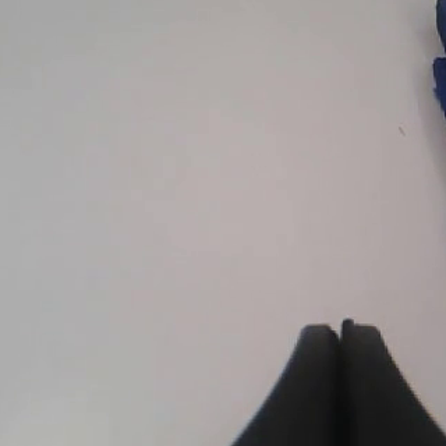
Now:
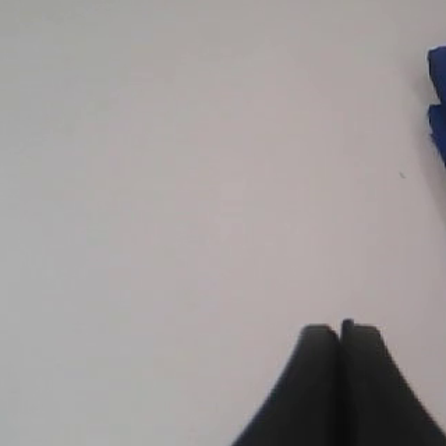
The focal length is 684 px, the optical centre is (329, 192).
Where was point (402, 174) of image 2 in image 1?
[401, 130]
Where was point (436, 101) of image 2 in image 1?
[443, 54]
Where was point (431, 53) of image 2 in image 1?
[440, 2]
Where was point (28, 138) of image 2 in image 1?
[2, 67]
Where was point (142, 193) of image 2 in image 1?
[124, 134]
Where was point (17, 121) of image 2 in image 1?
out of view
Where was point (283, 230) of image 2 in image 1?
[274, 182]
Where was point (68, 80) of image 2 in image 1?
[47, 6]
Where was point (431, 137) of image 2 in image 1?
[434, 92]
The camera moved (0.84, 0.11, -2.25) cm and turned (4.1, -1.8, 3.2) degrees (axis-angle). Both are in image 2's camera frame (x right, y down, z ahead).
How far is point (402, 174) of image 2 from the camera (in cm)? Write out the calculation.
Same point in image 1: (401, 130)
Lens distortion: small
Without the rotation = (401, 130) rotated by (-4.1, 1.8, -3.2) degrees = (420, 174)
Disparity in x = 420 - 402 = 18 px
Pixels from centre = 420 - 329 = 91 px
Depth = (focal length · move right - pixels from centre · move ahead) / disparity = (684 · 0.84 - 91 · (-2.25)) / 18 = (574.56 - (-204.75)) / 18 = 779.31 / 18 = 43.3 cm
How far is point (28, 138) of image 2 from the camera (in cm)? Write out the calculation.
Same point in image 1: (2, 67)
Lens distortion: small
Without the rotation = (2, 67) rotated by (-4.1, 1.8, -3.2) degrees = (26, 136)
Disparity in x = 26 - 28 = -2 px, too small to triangulate
Depth ≈ 45.2 cm
